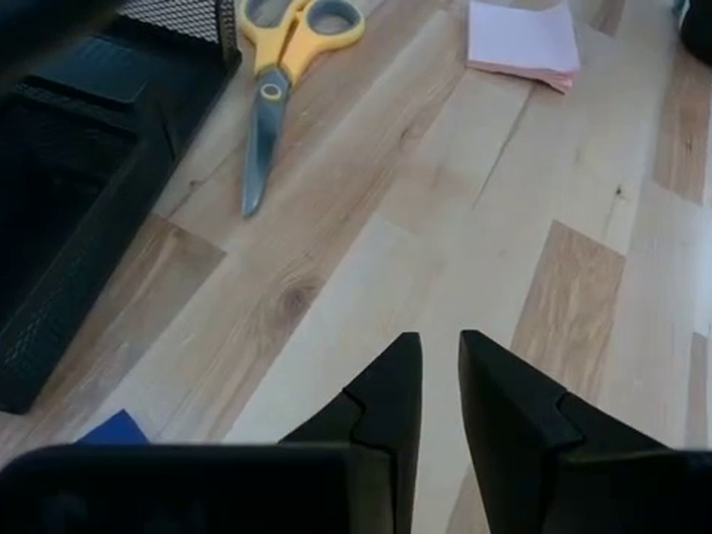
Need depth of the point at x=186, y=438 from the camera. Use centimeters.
About 18 centimeters
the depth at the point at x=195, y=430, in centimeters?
About 18 centimeters
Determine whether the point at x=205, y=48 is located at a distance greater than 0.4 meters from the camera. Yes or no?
No
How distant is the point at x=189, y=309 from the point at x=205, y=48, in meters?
About 0.15 meters
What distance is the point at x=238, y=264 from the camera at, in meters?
About 0.22 meters
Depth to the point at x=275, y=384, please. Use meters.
About 0.19 meters
